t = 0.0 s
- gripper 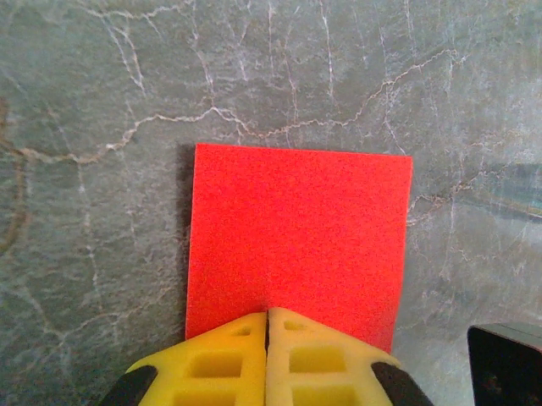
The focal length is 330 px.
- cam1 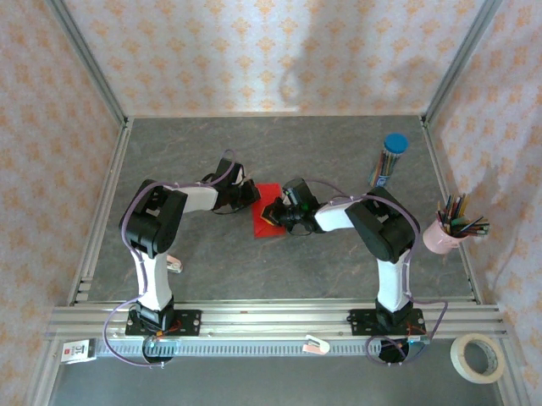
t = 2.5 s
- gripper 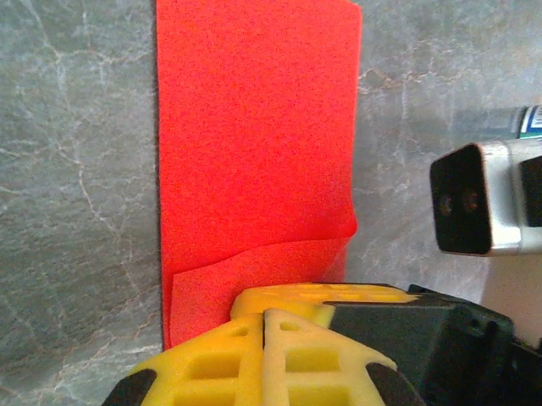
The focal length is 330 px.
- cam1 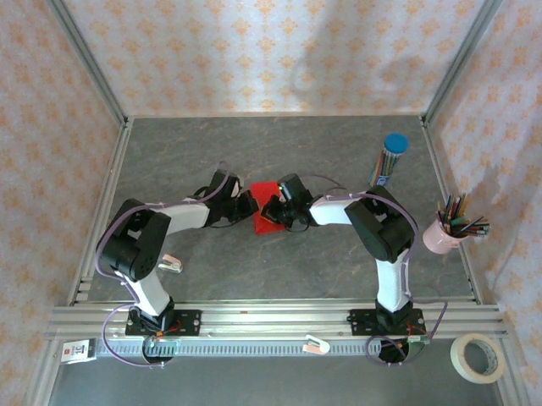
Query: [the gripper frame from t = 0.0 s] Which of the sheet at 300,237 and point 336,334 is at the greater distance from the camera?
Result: the sheet at 300,237
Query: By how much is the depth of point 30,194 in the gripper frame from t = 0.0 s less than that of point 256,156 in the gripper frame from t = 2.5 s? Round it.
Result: 7 cm
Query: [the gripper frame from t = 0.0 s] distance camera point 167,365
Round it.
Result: roughly 6 cm
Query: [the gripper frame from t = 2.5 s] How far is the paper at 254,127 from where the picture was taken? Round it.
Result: roughly 12 cm
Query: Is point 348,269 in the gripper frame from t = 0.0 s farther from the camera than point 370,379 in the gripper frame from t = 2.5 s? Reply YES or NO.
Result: YES
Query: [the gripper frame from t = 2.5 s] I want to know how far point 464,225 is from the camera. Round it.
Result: roughly 13 cm
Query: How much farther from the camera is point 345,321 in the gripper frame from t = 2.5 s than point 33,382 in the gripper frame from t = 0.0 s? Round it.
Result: 4 cm
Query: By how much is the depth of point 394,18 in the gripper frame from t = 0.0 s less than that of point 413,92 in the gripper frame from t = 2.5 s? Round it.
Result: 8 cm
